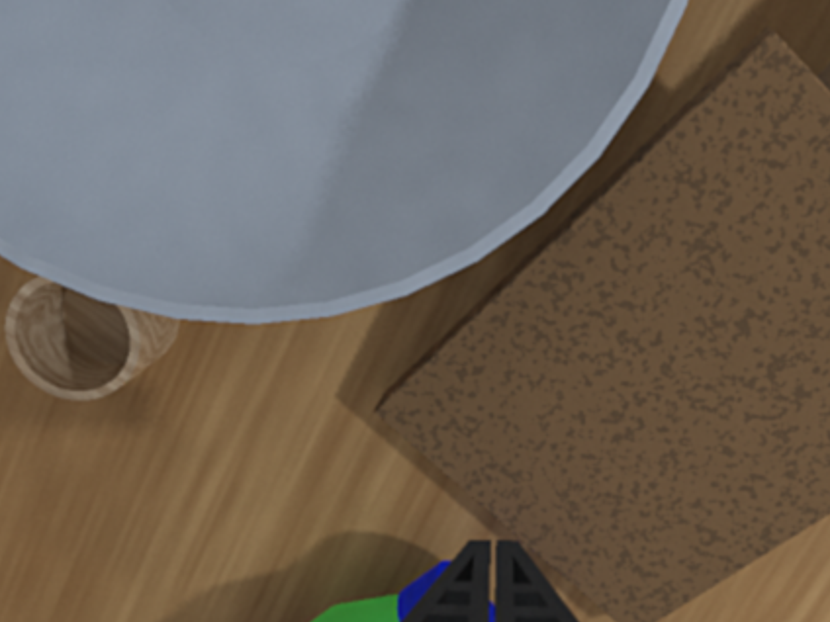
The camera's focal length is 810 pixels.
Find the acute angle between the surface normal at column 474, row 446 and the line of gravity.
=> 15°
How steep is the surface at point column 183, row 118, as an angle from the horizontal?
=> 31°
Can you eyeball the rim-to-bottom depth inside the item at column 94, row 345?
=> 2.1 cm
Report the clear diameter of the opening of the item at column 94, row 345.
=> 2.7 cm
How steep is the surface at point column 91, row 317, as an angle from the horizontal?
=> 0°
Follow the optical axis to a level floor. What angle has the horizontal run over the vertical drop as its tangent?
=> 14°
